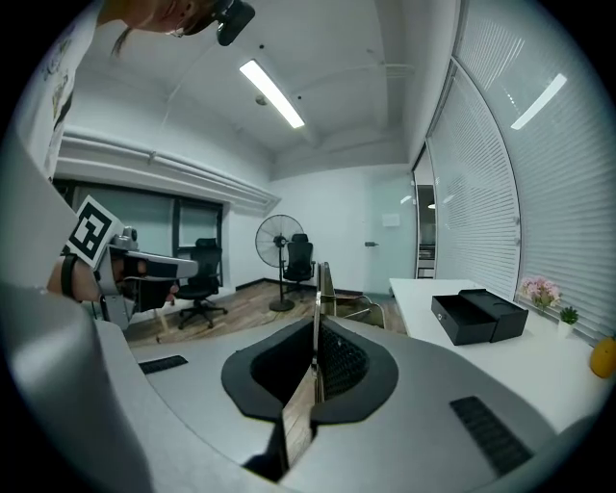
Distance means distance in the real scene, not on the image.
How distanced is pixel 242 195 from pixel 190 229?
3.742 ft

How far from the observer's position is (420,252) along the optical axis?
208.3 cm

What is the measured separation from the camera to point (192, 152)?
1.65 m

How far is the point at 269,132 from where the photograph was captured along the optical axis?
2.58 m

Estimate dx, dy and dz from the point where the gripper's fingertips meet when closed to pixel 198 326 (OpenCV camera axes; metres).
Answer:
(-1.386, 0.950, 1.262)

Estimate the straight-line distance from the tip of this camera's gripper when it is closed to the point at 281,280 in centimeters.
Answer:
222.4

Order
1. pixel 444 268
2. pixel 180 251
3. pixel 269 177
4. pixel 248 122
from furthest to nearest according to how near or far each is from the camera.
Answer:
pixel 269 177 > pixel 248 122 > pixel 180 251 > pixel 444 268

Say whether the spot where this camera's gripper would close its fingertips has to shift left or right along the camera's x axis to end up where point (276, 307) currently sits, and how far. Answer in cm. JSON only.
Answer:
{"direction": "left", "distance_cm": 53.6}

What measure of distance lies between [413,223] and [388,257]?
71.2cm

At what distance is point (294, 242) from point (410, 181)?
2457 millimetres

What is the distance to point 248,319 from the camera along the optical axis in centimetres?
173.3

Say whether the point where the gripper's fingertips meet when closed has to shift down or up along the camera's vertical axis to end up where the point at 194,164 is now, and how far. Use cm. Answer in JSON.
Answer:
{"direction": "up", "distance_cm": 114.7}

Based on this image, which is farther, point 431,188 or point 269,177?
point 269,177

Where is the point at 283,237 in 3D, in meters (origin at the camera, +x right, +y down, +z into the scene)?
(-0.427, -0.113, 2.096)

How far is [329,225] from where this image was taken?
2.78 m

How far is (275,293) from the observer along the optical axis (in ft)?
9.02

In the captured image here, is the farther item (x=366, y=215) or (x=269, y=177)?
(x=269, y=177)

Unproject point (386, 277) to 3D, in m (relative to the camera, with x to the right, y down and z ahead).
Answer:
(1.264, 0.562, 2.303)

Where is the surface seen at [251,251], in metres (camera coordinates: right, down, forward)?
(-1.359, 0.151, 3.096)

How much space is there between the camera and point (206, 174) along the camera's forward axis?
1.70 metres

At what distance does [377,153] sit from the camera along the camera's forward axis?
2.41 meters

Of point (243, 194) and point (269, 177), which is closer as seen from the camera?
point (243, 194)

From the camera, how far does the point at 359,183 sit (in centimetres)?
255.0

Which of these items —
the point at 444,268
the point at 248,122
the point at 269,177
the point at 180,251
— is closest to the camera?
the point at 444,268

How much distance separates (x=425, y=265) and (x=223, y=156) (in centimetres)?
401.2

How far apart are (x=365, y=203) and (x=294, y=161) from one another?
2007mm

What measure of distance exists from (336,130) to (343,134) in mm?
170
